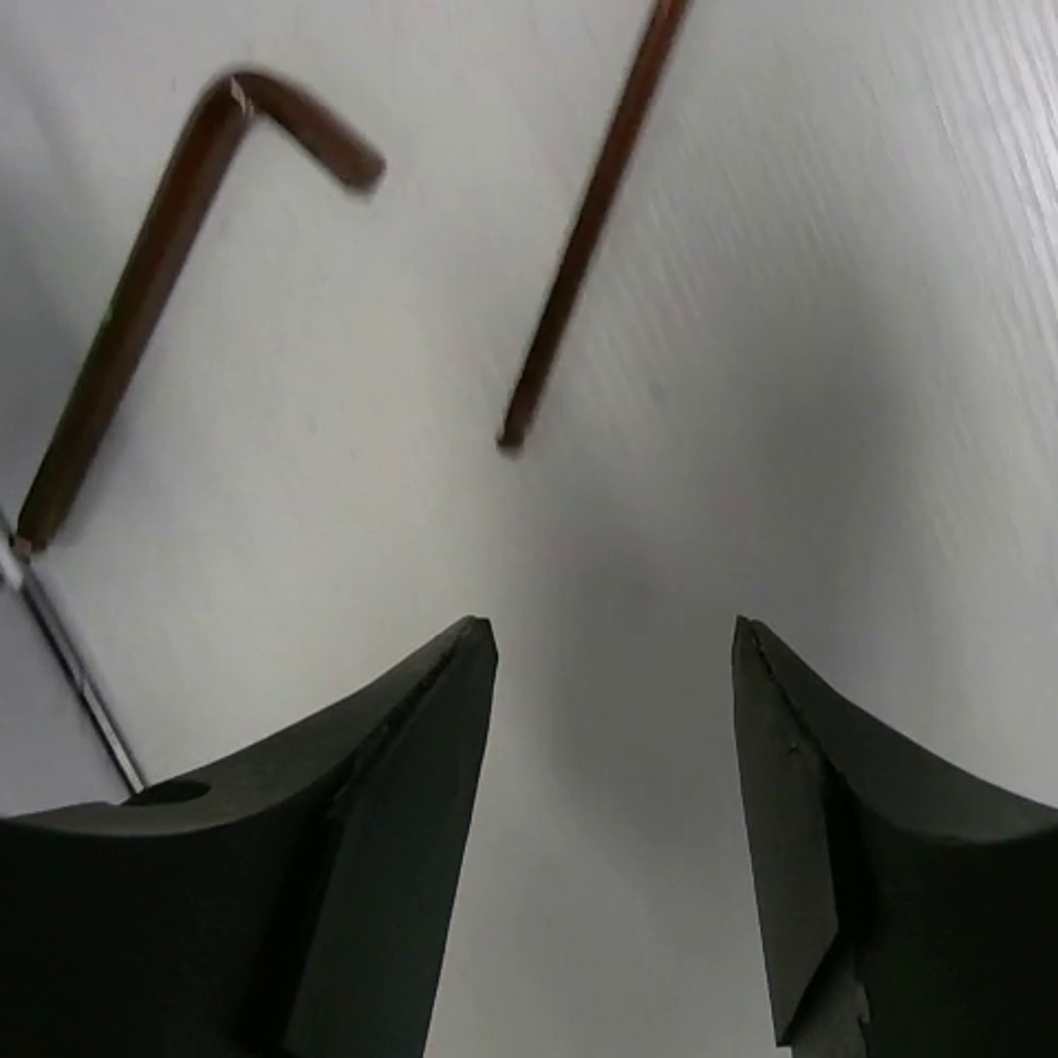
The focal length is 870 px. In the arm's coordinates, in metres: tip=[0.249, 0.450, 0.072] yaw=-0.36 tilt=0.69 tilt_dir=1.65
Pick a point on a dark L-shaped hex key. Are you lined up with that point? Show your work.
Dark L-shaped hex key: at (243, 98)
Spot straight below the gripper: (701, 551)
Error right in the picture ≈ -0.112 m
Error up in the picture ≈ 0.101 m
Picture right, in the arm's axes = (cos(yaw), sin(yaw)) = (cos(-0.36), sin(-0.36)) = (0.936, -0.352)
Picture up, in the arm's axes = (-sin(yaw), cos(yaw)) = (0.352, 0.936)
Move = error right · picture right + error up · picture up = -0.112 · (0.936, -0.352) + 0.101 · (0.352, 0.936) = (-0.069, 0.134) m
Goal = tip + move = (0.249, 0.450) + (-0.069, 0.134) = (0.180, 0.584) m
Length of the move = √((-0.069)² + 0.134²) = 0.151 m
Lined up (within 0.02 m)? 0.151 ≥ 0.02, so no
